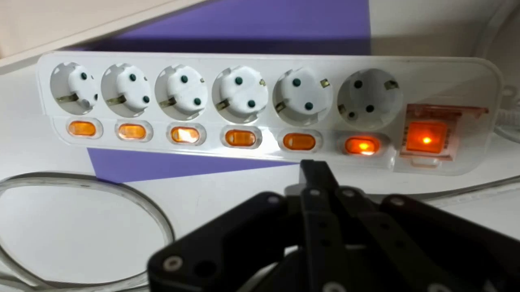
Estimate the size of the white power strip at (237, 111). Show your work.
True size ≈ 31.1 cm
Opposite edges: (44, 109), (495, 116)
Apparent size = √((495 − 44)² + (116 − 109)²) = 451 px
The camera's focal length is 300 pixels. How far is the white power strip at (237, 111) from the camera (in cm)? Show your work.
Depth = focal length × true size ÷ apparent size = 300 × 31.1 ÷ 451 = 20.7 cm
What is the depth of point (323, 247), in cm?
8.7
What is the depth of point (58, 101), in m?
0.225
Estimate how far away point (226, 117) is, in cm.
20.6
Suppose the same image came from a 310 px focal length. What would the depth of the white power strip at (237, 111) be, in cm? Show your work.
Depth = focal length × true size ÷ apparent size = 310 × 31.1 ÷ 451 = 21.4 cm
